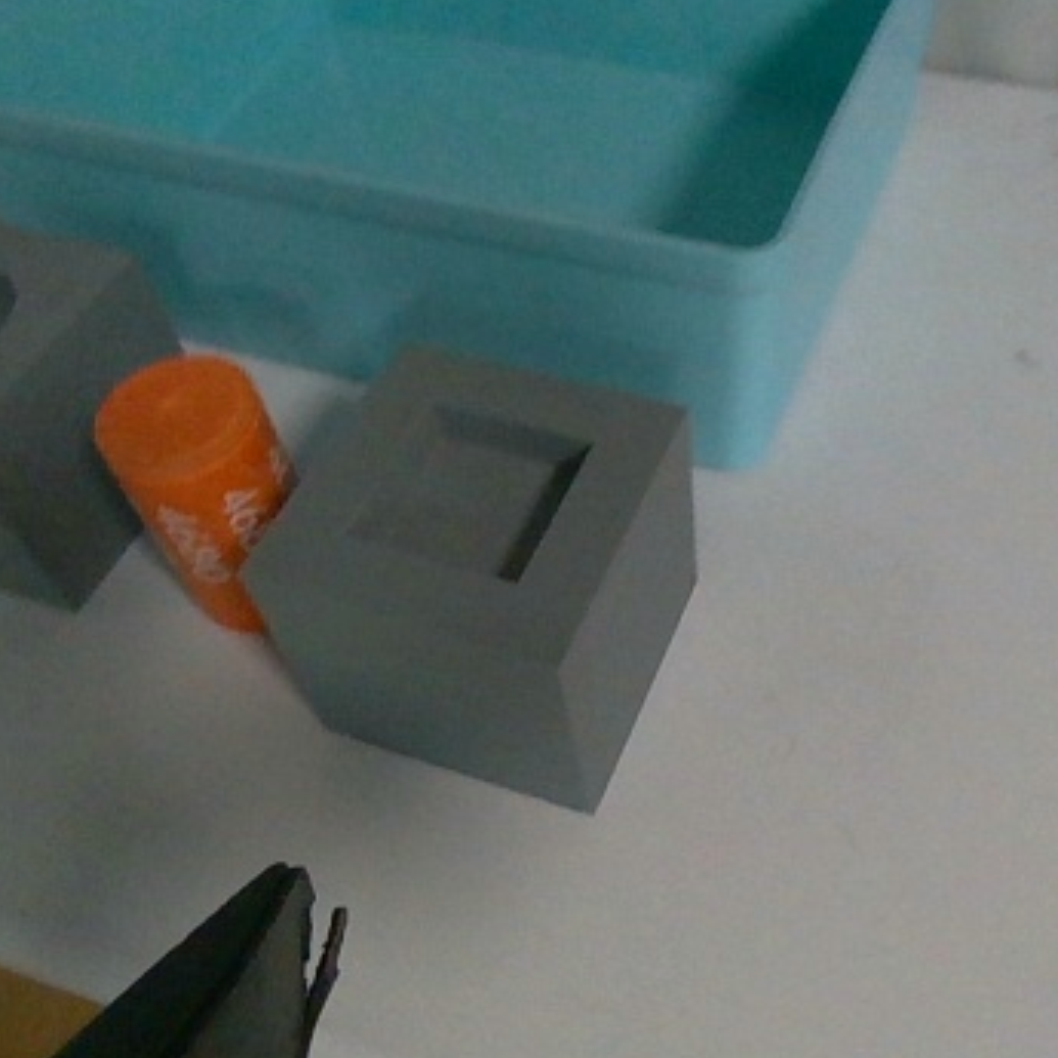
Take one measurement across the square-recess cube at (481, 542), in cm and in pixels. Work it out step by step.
True size ≈ 11.5 cm
Endpoints: (414, 756), (535, 376)
Size in pixels = √((535 - 414)² + (756 - 376)²) = 399 px
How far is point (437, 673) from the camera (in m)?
0.31
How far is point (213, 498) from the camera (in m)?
0.34
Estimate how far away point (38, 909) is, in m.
0.35
